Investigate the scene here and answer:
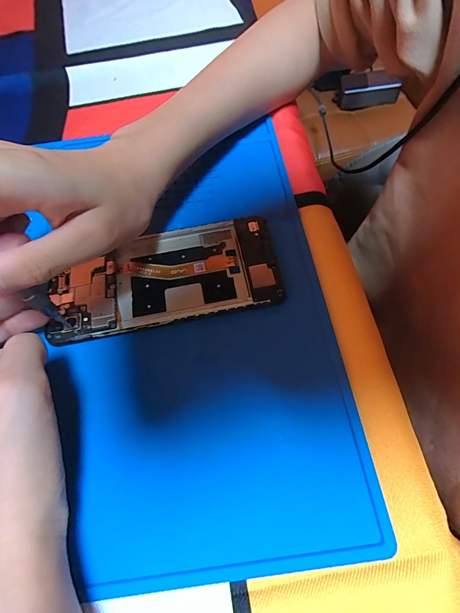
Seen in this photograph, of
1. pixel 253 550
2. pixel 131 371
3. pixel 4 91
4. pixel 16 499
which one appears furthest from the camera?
pixel 4 91

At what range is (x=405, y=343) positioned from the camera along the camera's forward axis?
1.067ft

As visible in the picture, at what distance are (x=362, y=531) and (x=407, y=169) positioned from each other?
316 mm

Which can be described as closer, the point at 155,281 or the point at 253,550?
the point at 253,550

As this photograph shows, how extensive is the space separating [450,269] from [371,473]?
0.663 ft

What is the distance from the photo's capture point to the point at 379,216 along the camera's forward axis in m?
0.354

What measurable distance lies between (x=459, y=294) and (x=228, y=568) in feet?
0.852

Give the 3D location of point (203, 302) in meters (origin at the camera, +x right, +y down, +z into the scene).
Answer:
(-0.017, -0.003, 0.205)

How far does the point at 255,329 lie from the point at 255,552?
0.361 ft

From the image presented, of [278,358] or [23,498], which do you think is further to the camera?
[278,358]

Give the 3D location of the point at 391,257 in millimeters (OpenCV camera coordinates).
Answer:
(175, -53, 350)

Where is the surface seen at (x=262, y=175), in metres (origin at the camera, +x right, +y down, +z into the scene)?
(0.026, -0.104, 0.257)

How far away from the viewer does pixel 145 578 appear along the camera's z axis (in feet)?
0.476

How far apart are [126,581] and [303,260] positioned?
0.638ft

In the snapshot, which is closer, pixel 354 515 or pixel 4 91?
pixel 354 515

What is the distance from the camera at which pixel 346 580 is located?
14.2 cm

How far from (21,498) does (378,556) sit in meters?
0.150

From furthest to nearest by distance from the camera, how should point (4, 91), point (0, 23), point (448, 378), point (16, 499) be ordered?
point (0, 23)
point (4, 91)
point (448, 378)
point (16, 499)

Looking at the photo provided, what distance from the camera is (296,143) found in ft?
0.909

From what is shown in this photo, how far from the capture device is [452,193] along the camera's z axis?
27.5cm

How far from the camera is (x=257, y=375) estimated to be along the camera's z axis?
185 millimetres

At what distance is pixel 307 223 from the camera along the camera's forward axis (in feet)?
0.779

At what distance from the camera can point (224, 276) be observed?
0.214 meters
